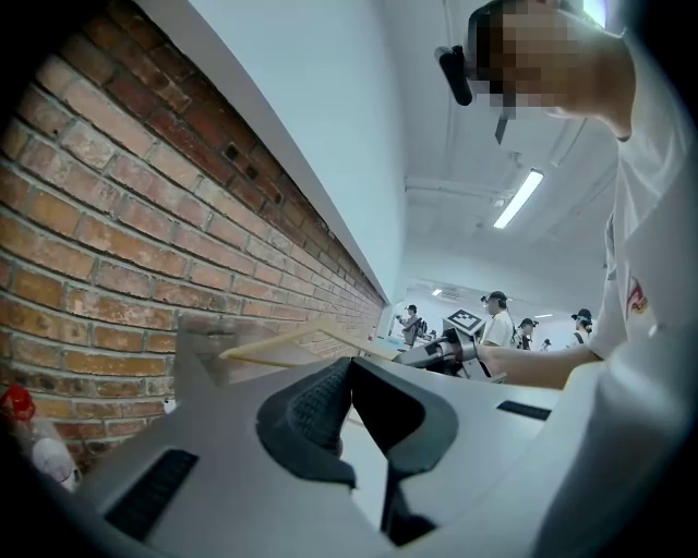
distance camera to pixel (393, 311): 3.25 metres
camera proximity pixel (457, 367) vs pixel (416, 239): pixel (457, 367)
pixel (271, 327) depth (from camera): 0.56 metres
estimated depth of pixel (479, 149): 1.32 metres
